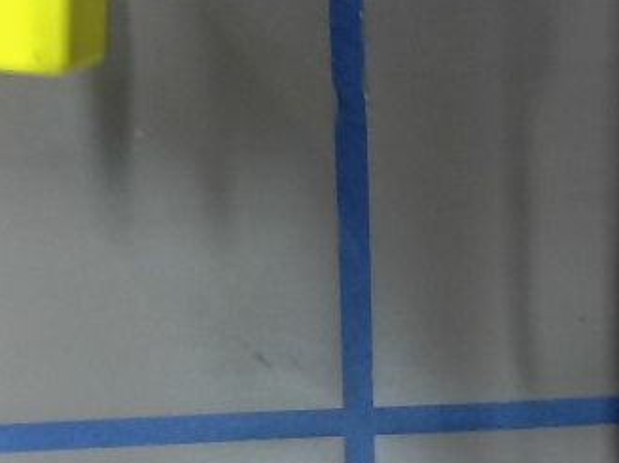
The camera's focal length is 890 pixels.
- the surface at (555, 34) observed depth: 26.2cm
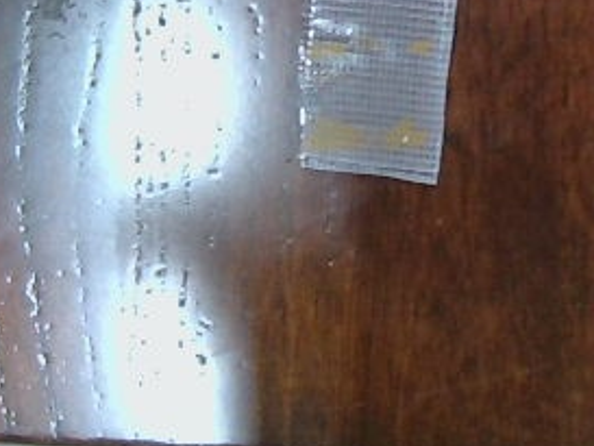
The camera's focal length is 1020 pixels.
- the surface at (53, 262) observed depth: 23.9cm
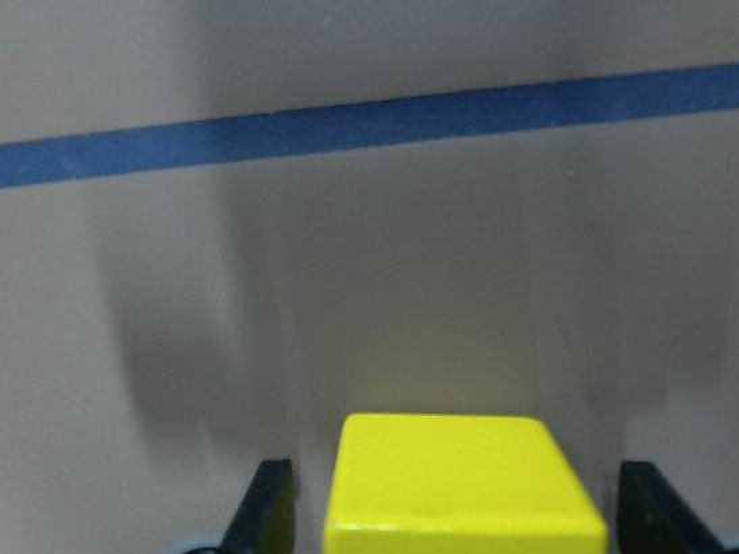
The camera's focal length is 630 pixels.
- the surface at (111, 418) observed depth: 16.8cm
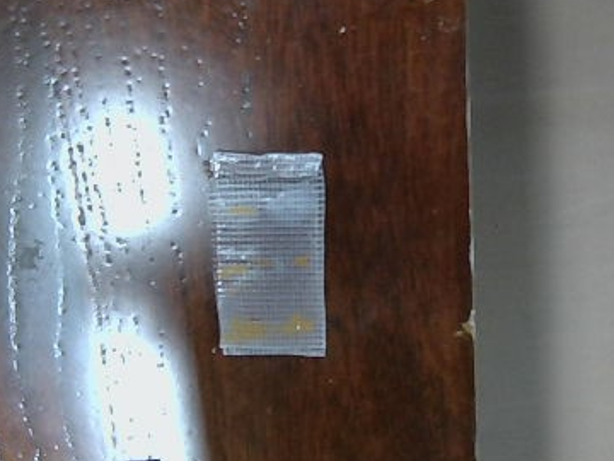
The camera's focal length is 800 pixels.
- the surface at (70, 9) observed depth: 21.1cm
